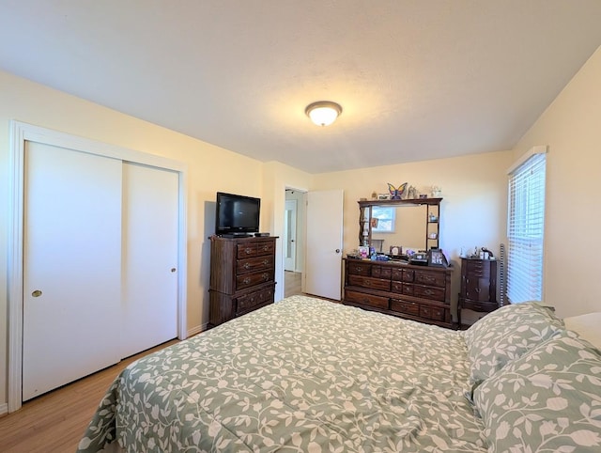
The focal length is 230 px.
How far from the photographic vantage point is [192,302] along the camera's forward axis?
2.91 metres

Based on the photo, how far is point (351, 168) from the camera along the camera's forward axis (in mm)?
4184

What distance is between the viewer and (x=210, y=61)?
4.81 ft

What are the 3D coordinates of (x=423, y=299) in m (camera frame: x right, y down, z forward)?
(1.67, 0.99, 3.18)

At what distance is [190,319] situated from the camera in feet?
9.50

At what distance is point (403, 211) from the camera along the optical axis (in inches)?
147

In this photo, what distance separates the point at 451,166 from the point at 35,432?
493 cm

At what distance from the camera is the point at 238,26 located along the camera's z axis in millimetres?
1206

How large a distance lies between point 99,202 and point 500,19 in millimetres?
3041

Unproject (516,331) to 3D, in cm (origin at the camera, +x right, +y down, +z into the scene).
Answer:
(101, 49, 108)

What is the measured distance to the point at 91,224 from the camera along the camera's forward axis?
6.76 ft

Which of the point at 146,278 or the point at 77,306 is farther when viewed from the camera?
the point at 146,278

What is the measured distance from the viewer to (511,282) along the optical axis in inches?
110

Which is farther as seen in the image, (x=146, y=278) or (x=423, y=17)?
(x=146, y=278)

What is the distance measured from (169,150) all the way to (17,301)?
177 cm

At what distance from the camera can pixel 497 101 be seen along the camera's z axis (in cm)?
184

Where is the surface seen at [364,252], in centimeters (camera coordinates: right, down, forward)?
(106, 42, 383)

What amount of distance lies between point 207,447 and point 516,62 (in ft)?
8.05

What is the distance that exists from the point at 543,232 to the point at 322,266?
9.77 ft

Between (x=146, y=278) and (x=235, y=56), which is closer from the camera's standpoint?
(x=235, y=56)

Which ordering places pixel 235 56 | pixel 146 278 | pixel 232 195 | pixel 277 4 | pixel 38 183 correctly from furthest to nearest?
1. pixel 232 195
2. pixel 146 278
3. pixel 38 183
4. pixel 235 56
5. pixel 277 4

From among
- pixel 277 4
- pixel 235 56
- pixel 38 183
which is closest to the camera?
pixel 277 4

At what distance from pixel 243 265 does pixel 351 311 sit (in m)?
1.48
